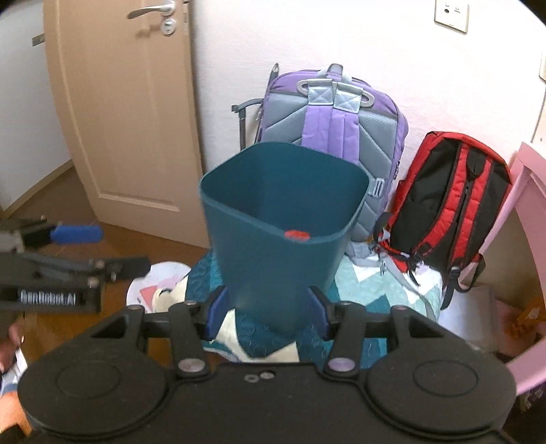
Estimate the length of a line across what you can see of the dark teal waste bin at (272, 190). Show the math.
Real span ~ 34.4 cm
Edges: (236, 308), (300, 147)
Span in the image = sqrt((300 - 236)**2 + (308 - 147)**2) = 173 px
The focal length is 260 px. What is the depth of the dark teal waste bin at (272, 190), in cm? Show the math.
Distance from the camera = focal length * real span / span in the image = 260 * 34.4 / 173 = 51.7 cm
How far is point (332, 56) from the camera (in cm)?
51.0
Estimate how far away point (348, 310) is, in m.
0.091
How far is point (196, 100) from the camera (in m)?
0.784
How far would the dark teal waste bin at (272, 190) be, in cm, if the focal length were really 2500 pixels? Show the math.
Distance from the camera = focal length * real span / span in the image = 2500 * 34.4 / 173 = 497.1 cm
